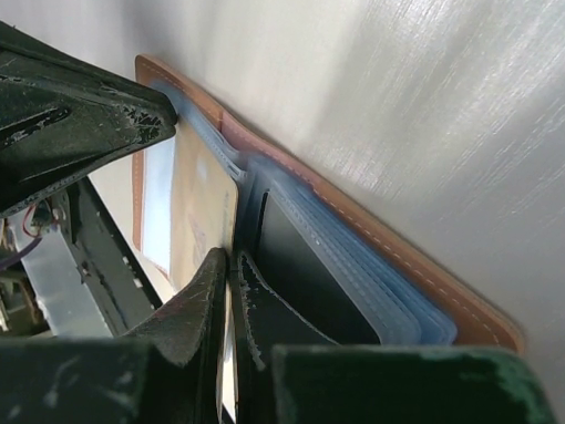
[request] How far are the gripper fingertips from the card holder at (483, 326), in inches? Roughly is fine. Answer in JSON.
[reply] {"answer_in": 3}
